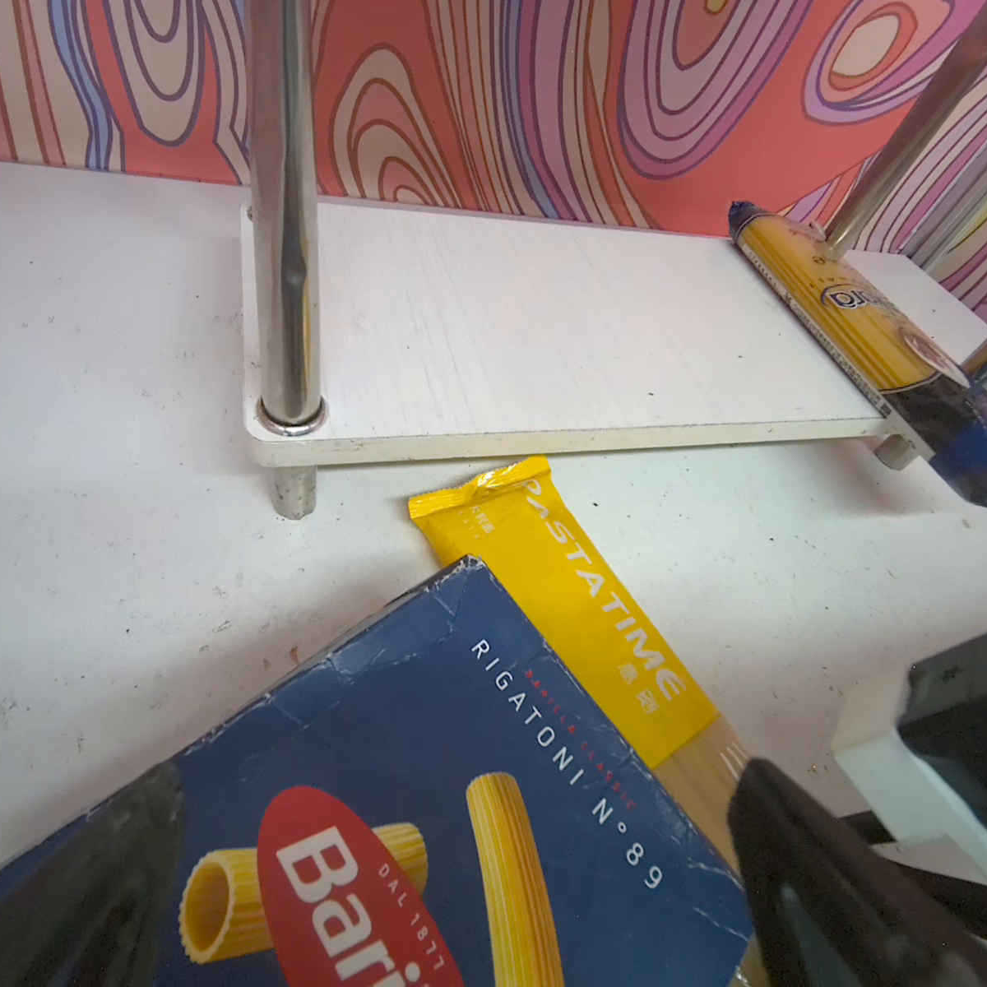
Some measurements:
[request] In the wrist view, how should the gripper be shifted to sit in line with the spaghetti box at 419,824? Round it.
[reply] Left by 1 cm and down by 7 cm
[request] For the yellow Pastatime bag at 501,519, what's the left/right correction for the gripper? Round it.
[reply] Right by 3 cm
[request] How far ahead of the fingertips, in the direction they point, is the yellow Pastatime bag at 501,519? Round it.
[reply] 19 cm
[request] How far ahead of the fingertips is the spaghetti box at 419,824, measured along the gripper's pointing direction? Round it.
[reply] 4 cm
